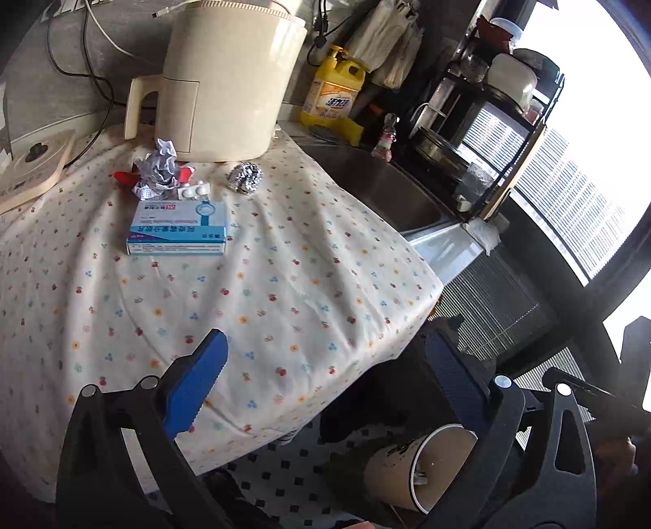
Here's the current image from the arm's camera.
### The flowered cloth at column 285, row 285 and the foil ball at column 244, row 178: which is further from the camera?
The foil ball

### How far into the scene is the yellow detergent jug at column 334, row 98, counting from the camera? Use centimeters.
55.4 centimeters

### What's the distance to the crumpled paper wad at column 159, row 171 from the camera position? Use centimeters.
22.2 centimeters

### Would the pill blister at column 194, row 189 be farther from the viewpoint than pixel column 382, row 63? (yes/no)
No

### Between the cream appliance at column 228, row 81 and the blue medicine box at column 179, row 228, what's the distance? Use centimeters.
20.6 centimeters

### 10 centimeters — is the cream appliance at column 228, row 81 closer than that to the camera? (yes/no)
No

